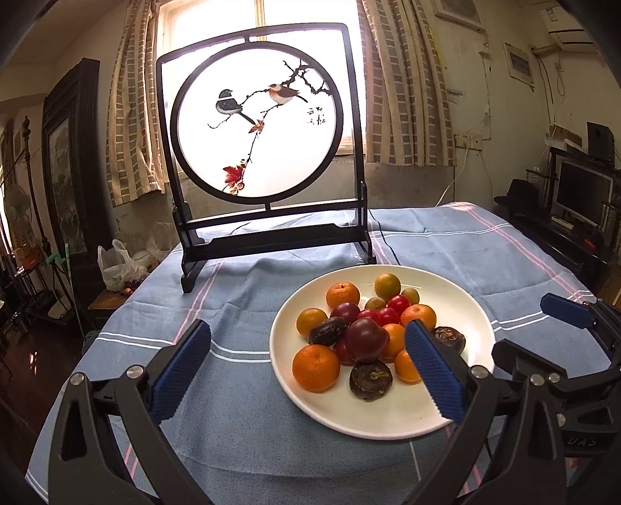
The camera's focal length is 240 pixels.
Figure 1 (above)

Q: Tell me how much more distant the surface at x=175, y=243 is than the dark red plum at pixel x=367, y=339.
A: Approx. 37.5 inches
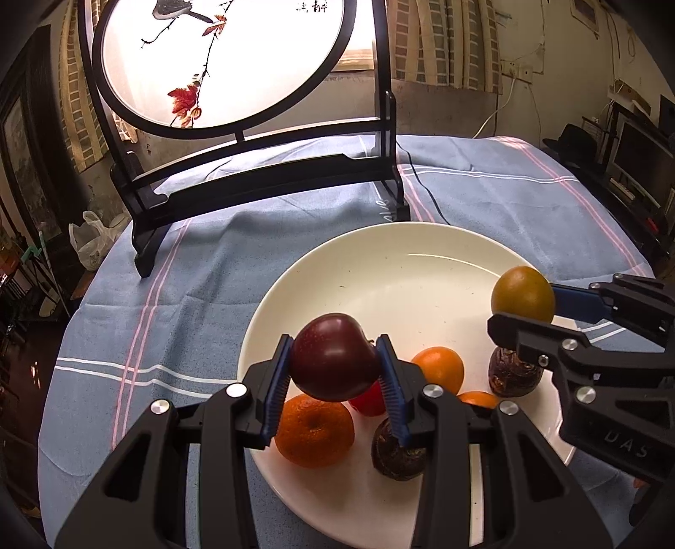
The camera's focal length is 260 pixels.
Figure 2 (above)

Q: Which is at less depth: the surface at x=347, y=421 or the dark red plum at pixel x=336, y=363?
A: The dark red plum at pixel x=336, y=363
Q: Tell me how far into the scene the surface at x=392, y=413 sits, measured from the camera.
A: Approx. 3.1 inches
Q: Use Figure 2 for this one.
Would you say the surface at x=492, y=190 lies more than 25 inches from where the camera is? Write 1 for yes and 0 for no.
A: 0
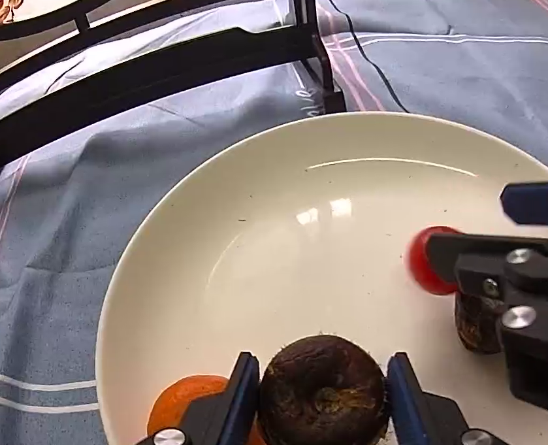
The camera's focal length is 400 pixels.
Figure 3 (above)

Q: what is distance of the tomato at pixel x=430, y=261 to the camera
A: Approx. 5.2 inches
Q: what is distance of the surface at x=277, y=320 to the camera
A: Approx. 7.4 inches
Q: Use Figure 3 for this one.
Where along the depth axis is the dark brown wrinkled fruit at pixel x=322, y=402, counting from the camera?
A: Approx. 4.0 inches
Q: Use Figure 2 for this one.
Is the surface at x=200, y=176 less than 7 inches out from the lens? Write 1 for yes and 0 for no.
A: 0
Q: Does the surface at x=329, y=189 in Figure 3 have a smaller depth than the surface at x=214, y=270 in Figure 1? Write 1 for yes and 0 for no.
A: 1
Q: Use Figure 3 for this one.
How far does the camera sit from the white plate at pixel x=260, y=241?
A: Approx. 8.6 inches
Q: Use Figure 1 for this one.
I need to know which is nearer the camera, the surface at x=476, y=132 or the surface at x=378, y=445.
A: The surface at x=378, y=445
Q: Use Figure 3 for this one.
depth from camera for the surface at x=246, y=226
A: Approx. 8.9 inches
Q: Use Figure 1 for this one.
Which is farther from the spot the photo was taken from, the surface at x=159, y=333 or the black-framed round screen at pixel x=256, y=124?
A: The black-framed round screen at pixel x=256, y=124
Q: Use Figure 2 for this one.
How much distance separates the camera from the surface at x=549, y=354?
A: Approx. 2.8 inches
